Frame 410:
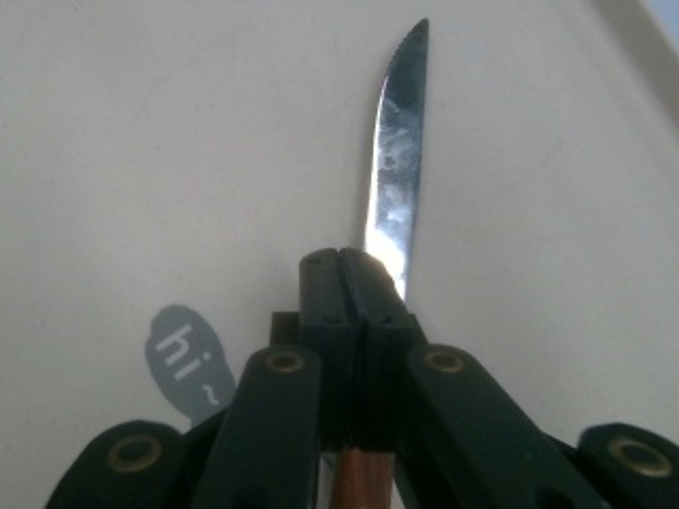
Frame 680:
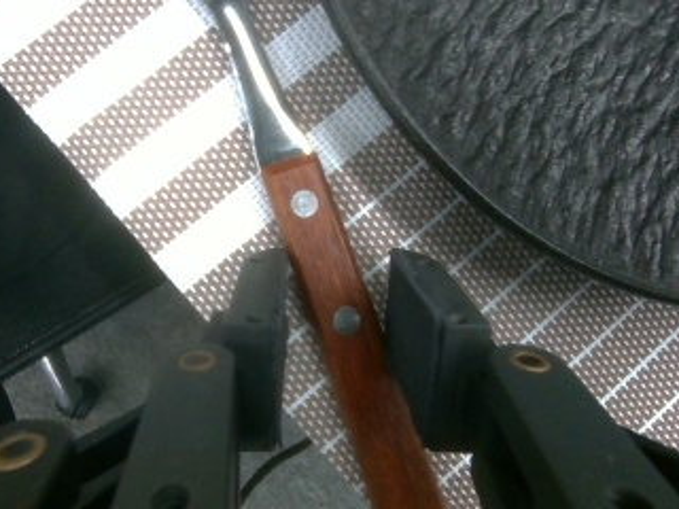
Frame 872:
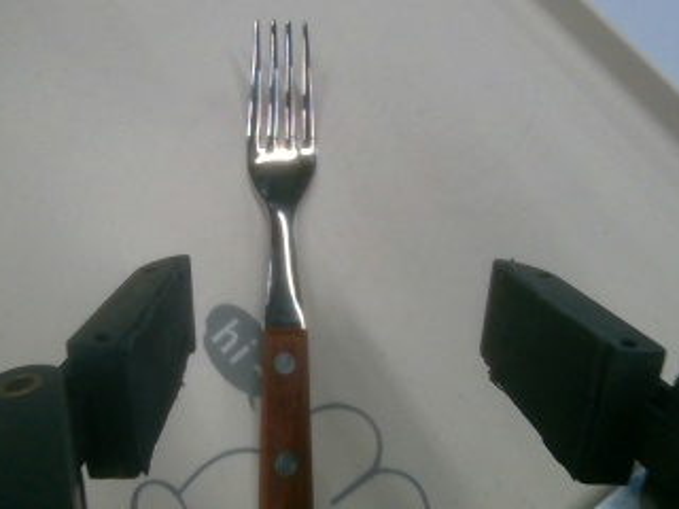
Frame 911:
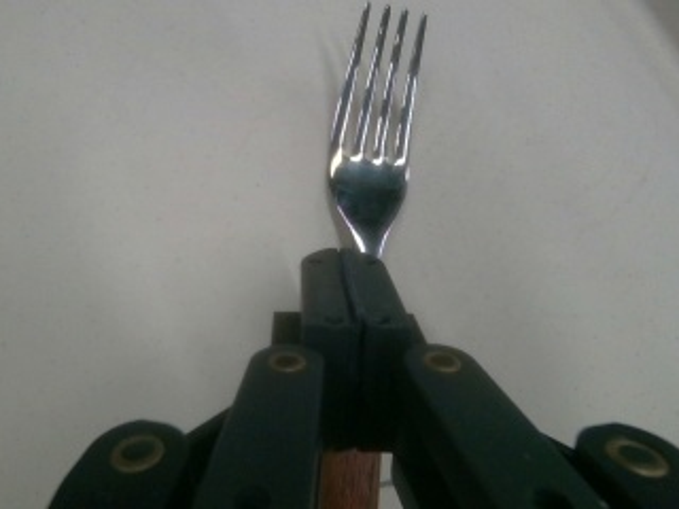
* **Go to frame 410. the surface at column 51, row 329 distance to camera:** 10.5 cm.
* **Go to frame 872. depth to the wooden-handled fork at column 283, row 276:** 14.5 cm.
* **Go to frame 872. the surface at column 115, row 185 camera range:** 14.7 cm.
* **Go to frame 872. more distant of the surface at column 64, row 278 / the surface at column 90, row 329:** The surface at column 64, row 278.
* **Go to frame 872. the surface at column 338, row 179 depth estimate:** 15.9 cm.
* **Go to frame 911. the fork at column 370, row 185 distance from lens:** 13.3 cm.
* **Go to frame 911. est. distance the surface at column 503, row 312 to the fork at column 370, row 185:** 5.2 cm.
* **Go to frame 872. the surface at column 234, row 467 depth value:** 12.6 cm.
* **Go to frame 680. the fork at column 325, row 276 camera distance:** 9.1 cm.
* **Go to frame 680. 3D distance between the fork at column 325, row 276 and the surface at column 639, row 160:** 7.9 cm.
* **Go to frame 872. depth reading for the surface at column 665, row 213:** 17.2 cm.
